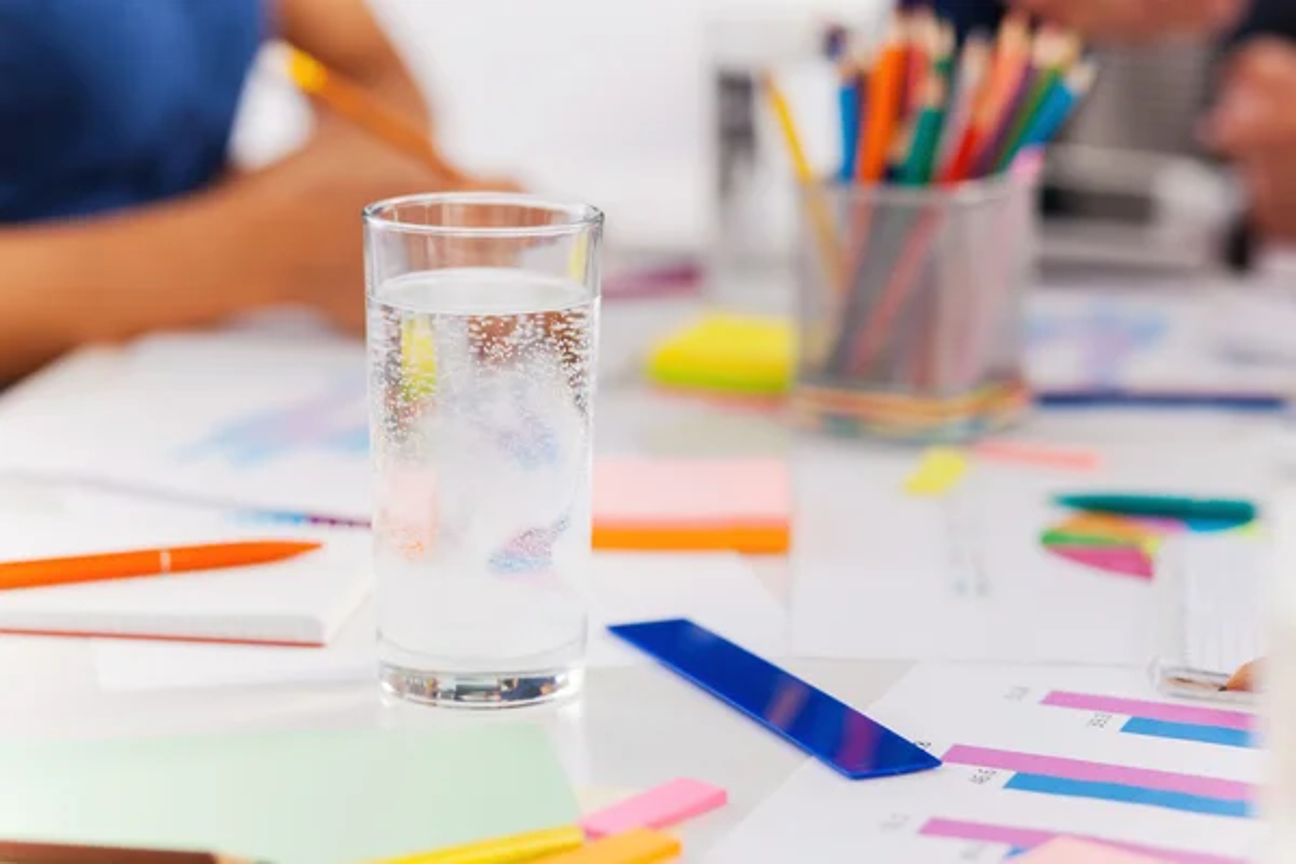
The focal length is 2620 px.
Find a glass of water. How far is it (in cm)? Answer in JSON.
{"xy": [482, 441], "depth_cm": 72.6}
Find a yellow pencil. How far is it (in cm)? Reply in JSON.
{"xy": [806, 182], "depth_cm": 98.5}
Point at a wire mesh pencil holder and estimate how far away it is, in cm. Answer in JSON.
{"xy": [914, 309], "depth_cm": 97.7}
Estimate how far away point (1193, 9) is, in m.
1.28
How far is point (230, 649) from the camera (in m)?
0.78
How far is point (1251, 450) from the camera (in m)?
0.97
